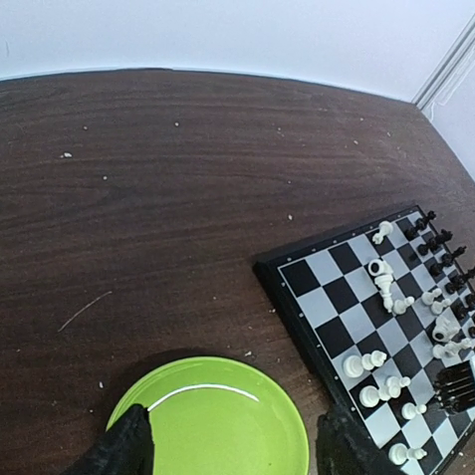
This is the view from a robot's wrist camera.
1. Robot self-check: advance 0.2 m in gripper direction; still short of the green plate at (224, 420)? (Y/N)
N
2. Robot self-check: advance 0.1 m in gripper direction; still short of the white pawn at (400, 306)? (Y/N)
Y
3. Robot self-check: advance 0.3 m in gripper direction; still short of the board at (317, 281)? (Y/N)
N
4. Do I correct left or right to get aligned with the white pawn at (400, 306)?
Right
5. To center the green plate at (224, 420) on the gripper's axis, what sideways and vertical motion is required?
0.8 cm left, 12.8 cm down
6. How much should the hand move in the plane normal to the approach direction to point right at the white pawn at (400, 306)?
17.0 cm right, 9.6 cm down
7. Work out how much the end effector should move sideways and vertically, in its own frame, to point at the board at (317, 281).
7.7 cm right, 6.8 cm down
